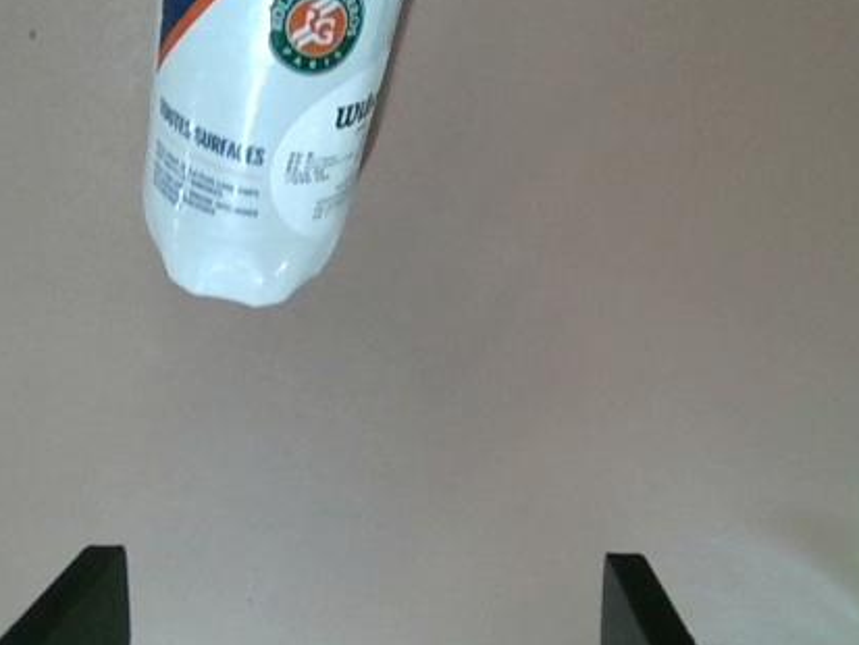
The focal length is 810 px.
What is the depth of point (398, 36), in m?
0.301
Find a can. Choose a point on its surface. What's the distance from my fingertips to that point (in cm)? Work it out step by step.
Where the fingertips would meet: pixel (367, 598), depth ≈ 16.4 cm
Can: pixel (290, 36), depth ≈ 22.5 cm
Ahead = object depth - fingertip depth = 22.5 - 16.4 = 6.1 cm
Right of the fingertips ≈ -2.6 cm
Down from the fingertips ≈ -13.4 cm
Straight-line distance = √(ahead² + right² + down²) = √(6.1² + (-2.6)² + (-13.4)²) = 15.0 cm
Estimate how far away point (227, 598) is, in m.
0.597
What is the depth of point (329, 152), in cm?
26.1
